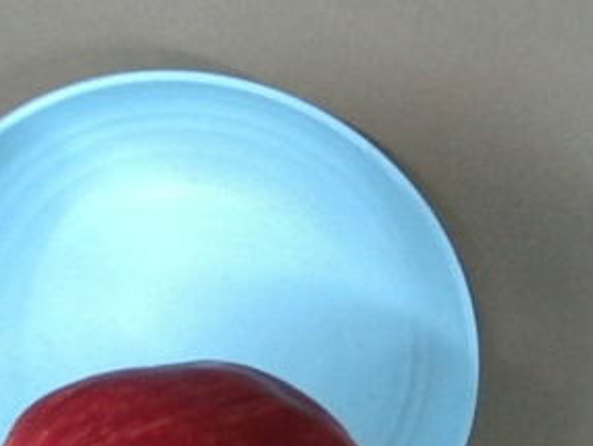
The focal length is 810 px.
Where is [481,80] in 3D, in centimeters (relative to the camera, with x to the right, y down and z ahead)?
(5.9, -4.6, 27.1)

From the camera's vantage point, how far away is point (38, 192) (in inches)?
10.60

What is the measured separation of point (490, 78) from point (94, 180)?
134 millimetres

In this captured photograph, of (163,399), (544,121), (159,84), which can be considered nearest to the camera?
(163,399)

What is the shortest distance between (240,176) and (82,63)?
0.214 feet

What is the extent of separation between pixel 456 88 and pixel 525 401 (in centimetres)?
11.5

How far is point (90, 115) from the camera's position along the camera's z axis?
25.8 centimetres

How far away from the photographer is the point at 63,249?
0.909ft

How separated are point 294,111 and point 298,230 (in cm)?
4.2

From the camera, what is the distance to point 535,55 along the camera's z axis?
269 millimetres

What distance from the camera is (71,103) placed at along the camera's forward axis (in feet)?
0.83

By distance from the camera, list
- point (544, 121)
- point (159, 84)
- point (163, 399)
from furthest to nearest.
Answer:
point (544, 121), point (159, 84), point (163, 399)

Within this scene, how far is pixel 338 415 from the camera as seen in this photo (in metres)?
0.29

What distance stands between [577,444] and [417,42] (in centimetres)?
15.6

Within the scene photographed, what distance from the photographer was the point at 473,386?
10.52 inches

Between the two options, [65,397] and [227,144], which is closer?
[65,397]

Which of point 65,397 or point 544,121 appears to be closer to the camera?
point 65,397

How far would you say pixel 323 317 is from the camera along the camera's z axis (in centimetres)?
28.1

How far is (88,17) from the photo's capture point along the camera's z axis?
0.877 feet

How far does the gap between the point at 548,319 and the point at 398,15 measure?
116 mm

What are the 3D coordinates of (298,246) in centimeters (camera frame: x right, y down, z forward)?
(0.0, 0.8, 27.6)

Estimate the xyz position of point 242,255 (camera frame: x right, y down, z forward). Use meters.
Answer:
(-0.019, 0.011, 0.277)
